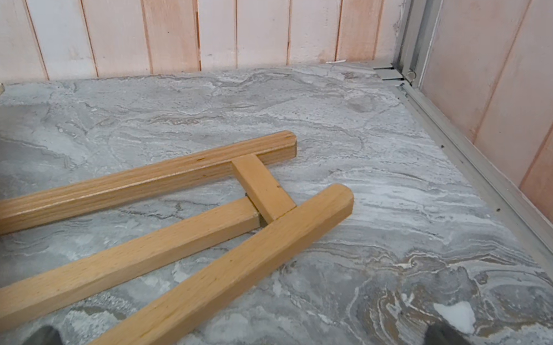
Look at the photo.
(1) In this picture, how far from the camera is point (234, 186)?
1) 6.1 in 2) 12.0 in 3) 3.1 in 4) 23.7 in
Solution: 2) 12.0 in
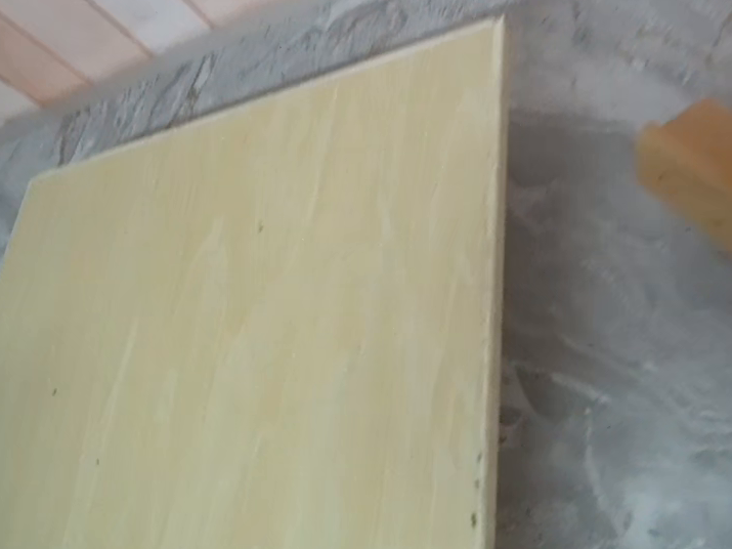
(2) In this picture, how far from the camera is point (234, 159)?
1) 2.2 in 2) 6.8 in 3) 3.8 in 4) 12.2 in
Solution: 4) 12.2 in
